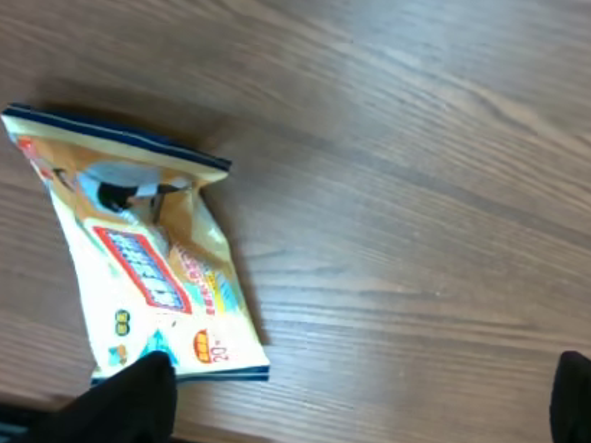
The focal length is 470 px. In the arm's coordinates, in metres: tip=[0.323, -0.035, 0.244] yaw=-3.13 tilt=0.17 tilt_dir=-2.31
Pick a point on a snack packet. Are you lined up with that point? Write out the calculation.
Snack packet: at (162, 299)
Spot straight below the gripper: (313, 142)
Gap right in the picture ~ -0.112 m
Gap up in the picture ~ -0.110 m
Picture right, in the arm's axes = (cos(yaw), sin(yaw)) = (cos(-3.13), sin(-3.13)) = (-1.000, -0.012)
Picture up, in the arm's axes = (-sin(yaw), cos(yaw)) = (0.012, -1.000)
Move = gap right * picture right + gap up * picture up = -0.112 * (-1.000, -0.012) + (-0.110) * (0.012, -1.000) = (0.111, 0.111) m
New position = tip + move = (0.323, -0.035) + (0.111, 0.111) = (0.434, 0.076) m
Length of the move = sqrt(0.111**2 + 0.111**2) = 0.157 m
Lined up (within 0.02 m)? 0.157 >= 0.02, so no
